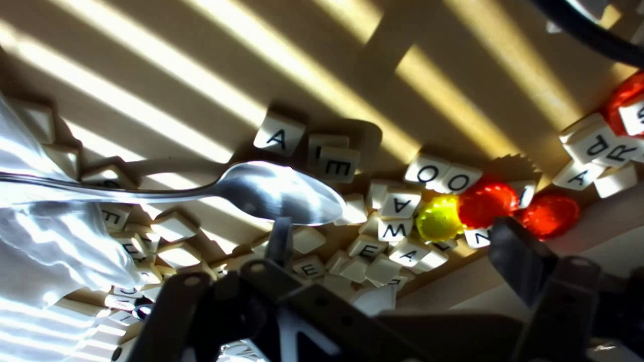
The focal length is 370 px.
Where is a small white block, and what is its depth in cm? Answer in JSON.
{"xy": [338, 159], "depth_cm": 17.2}
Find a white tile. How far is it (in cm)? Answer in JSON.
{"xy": [171, 225], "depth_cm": 20.5}
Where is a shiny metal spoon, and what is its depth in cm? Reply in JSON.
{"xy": [271, 191], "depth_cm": 18.1}
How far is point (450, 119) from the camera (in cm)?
17.1
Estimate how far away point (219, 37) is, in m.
0.142
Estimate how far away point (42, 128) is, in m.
0.159
